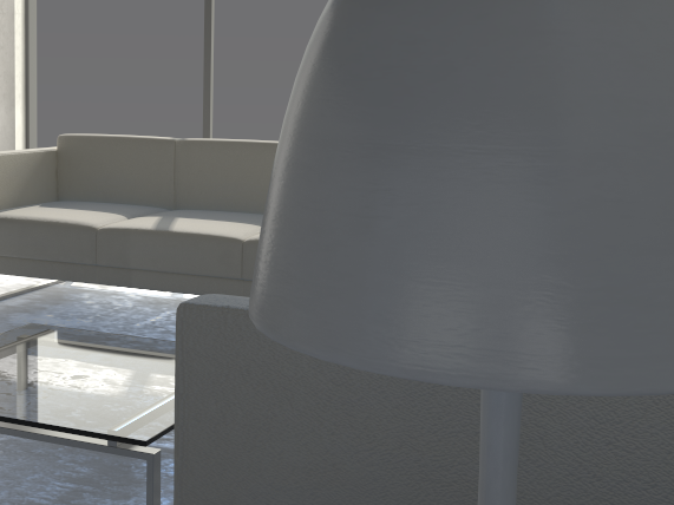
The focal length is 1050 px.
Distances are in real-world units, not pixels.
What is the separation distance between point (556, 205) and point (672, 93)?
9 centimetres

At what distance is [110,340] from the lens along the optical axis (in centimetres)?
276

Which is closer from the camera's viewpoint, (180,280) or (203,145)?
(180,280)

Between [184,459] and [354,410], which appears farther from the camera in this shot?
[184,459]

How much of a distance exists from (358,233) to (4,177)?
12.1ft

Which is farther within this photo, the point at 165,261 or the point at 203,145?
the point at 203,145

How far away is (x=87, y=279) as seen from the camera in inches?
146

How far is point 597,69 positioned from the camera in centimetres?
56

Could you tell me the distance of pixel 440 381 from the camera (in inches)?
22.3

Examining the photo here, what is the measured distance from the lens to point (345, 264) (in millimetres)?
594

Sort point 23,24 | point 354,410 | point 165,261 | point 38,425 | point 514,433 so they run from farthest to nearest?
point 23,24
point 165,261
point 38,425
point 354,410
point 514,433

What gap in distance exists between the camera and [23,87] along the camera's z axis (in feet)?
21.4

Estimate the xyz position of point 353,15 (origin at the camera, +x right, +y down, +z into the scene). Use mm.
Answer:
(10, -141, 622)

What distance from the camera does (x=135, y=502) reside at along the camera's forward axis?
2.19m

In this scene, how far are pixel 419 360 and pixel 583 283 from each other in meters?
0.09

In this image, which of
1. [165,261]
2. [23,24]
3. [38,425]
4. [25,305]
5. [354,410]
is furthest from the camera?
[23,24]

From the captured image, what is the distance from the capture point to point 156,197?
167 inches

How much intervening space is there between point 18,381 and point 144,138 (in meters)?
2.04

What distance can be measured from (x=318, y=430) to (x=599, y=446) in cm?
32

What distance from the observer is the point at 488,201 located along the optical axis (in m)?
0.56

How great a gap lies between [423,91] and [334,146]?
6 centimetres

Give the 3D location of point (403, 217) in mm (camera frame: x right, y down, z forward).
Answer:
(35, -19, 575)

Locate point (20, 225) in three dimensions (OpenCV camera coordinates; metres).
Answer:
(-1.16, -0.10, 3.75)
